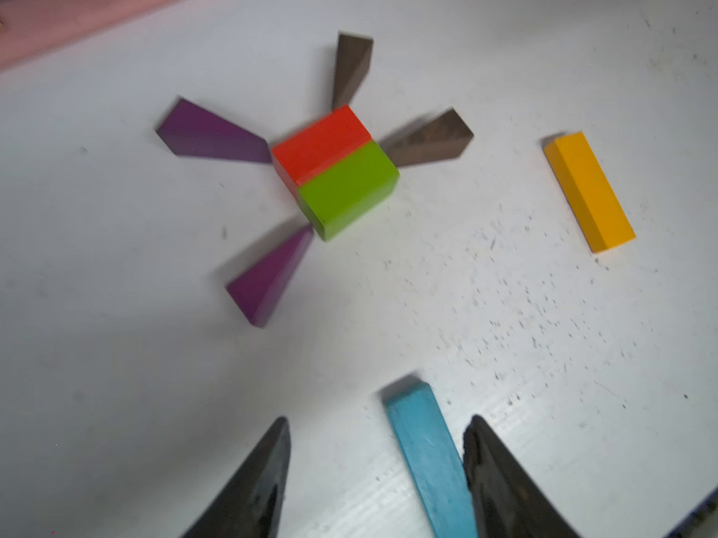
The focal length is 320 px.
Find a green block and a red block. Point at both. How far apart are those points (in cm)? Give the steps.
Green block: at (357, 183), depth ≈ 19.8 cm
Red block: at (338, 134), depth ≈ 20.4 cm
Difference in the image plane ≈ 3.3 cm
Depth difference = 20.4 − 19.8 = 0.6 cm
Total distance = √(difference in the image plane² + depth difference²) = √(3.3² + 0.6²) = 3.4 cm
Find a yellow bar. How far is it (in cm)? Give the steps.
Position in the image: (590, 196)
Opposite edges: (562, 136), (615, 245)
Size in the image = √((615 − 562)² + (245 − 136)²) = 121 px
True size ≈ 8.9 cm
Depth = focal length × true size / size in the image = 320 × 8.9 / 121 = 23.5 cm
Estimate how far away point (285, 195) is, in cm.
21.9
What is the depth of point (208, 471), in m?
0.173
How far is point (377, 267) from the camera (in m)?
0.217
